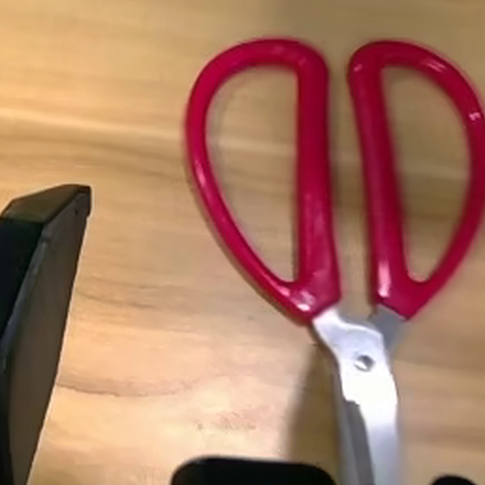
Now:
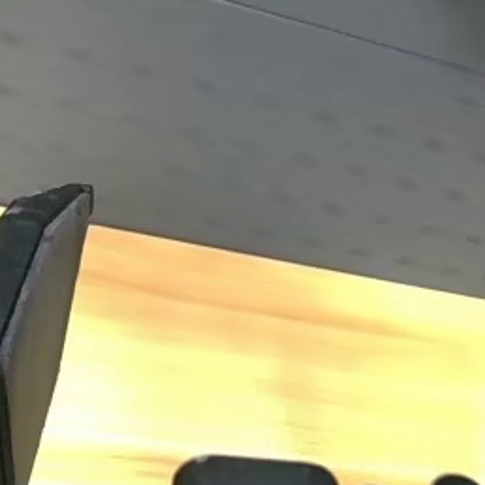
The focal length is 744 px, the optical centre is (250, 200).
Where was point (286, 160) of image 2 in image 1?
out of view
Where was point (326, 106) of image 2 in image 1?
out of view
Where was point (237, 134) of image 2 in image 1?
out of view
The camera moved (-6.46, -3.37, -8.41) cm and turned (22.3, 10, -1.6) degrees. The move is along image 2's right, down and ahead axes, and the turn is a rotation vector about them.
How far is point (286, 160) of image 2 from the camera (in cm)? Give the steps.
In image 1: out of view, so can't triangulate
Depth by eye ≈ 29.7 cm
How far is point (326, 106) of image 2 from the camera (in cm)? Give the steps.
In image 1: out of view, so can't triangulate
Depth by eye ≈ 27.8 cm
